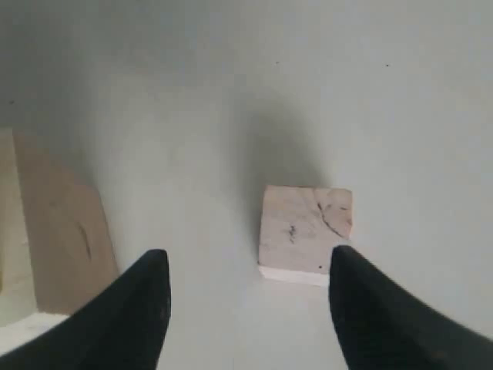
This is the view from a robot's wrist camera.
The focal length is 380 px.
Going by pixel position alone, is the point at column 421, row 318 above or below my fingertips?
below
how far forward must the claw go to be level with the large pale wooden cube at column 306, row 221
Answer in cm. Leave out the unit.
5.4
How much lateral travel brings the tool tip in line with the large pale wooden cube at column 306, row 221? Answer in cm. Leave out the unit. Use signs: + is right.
2.7
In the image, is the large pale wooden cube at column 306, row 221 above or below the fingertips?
above
